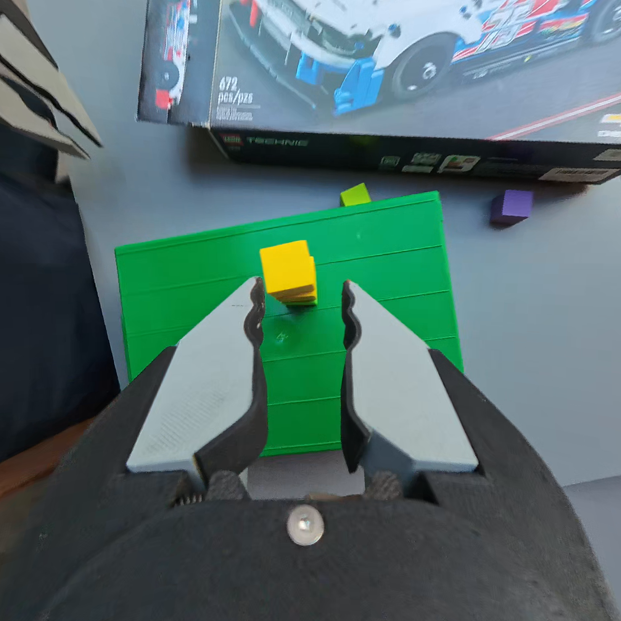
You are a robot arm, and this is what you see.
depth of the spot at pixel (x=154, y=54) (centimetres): 28.2
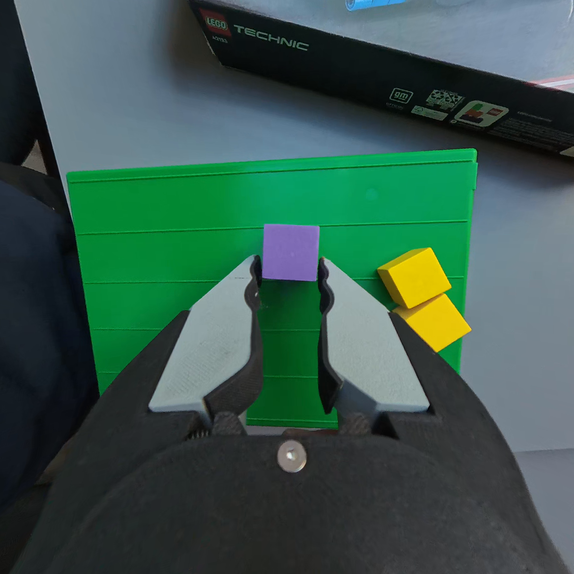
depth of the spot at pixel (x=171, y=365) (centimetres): 7.3
